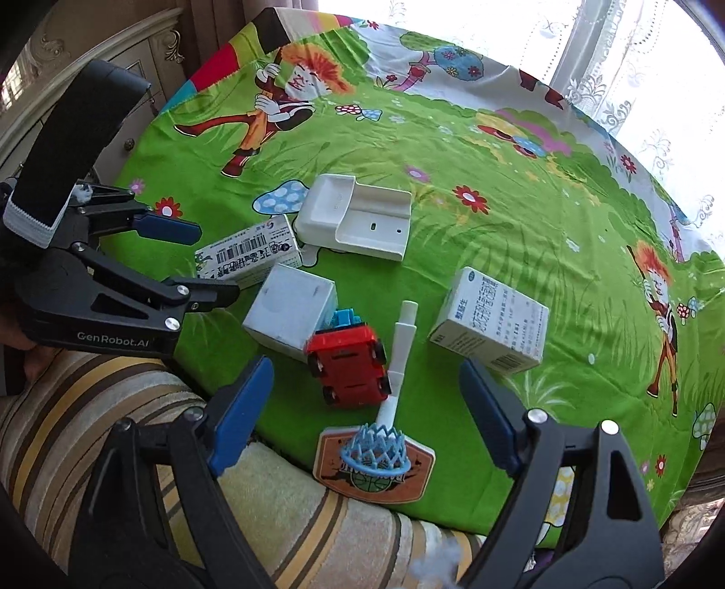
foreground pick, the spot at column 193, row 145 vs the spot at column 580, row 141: The spot at column 193, row 145
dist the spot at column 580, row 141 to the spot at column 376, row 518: 58.4 cm
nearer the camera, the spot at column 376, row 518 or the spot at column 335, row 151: The spot at column 376, row 518
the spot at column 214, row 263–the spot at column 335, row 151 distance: 17.1 cm
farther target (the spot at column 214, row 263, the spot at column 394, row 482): The spot at column 214, row 263
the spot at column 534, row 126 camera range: 36.1 cm
